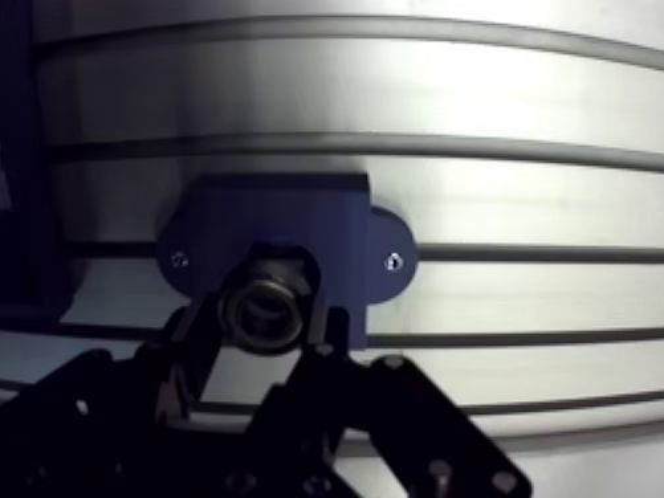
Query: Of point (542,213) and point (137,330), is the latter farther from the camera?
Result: Yes
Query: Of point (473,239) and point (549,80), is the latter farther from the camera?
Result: No
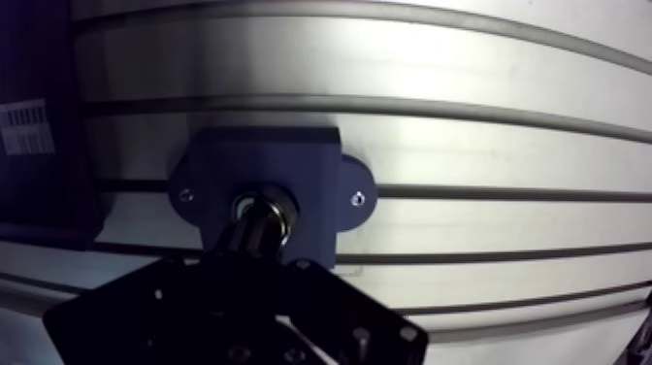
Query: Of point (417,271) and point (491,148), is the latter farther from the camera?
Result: No
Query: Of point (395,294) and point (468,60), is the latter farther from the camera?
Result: No
